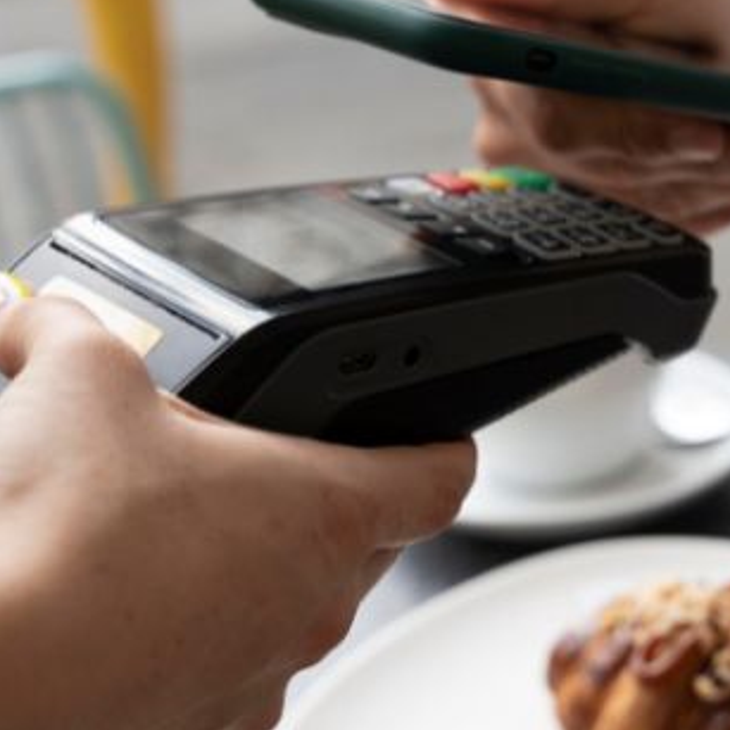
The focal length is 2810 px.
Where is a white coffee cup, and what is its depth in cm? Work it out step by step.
Location: (574, 431)
Opposite edges: (483, 476), (652, 391)
Apparent size = √((652 − 483)² + (476 − 391)²) = 189 px
Actual size ≈ 5.6 cm
Depth = focal length × actual size ÷ apparent size = 2810 × 5.6 ÷ 189 = 83.3 cm
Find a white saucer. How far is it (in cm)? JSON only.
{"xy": [645, 474], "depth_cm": 85.5}
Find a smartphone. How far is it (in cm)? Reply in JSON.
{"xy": [559, 60], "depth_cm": 67.3}
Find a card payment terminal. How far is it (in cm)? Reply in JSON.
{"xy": [353, 305], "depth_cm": 60.5}
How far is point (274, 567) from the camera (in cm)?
57.6
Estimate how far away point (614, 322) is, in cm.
66.0
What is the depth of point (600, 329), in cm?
65.7
